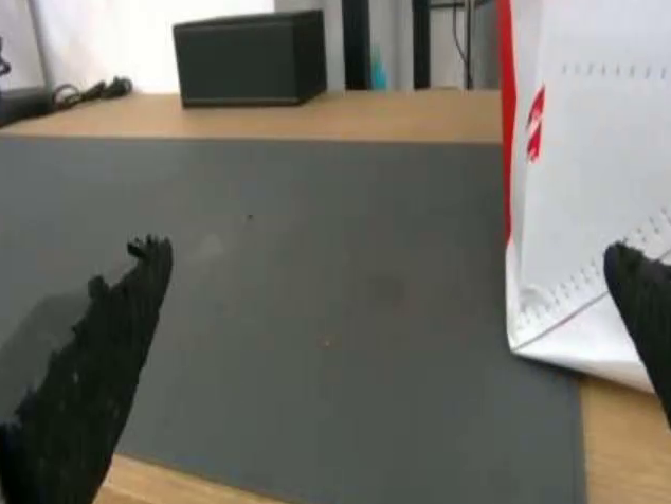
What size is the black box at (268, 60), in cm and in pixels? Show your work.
Real span: about 23.1 cm
Edges: (177, 67), (325, 56)
Span in pixels = sqrt((325 - 177)^2 + (67 - 56)^2) = 148 px
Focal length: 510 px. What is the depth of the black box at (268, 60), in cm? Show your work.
Distance = focal length * real span / span in pixels = 510 * 23.1 / 148 = 79.6 cm
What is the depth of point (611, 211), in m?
0.200
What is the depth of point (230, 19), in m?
0.755
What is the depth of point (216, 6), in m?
0.882
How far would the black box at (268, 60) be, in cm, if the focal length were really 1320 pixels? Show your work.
Distance = focal length * real span / span in pixels = 1320 * 23.1 / 148 = 206.0 cm
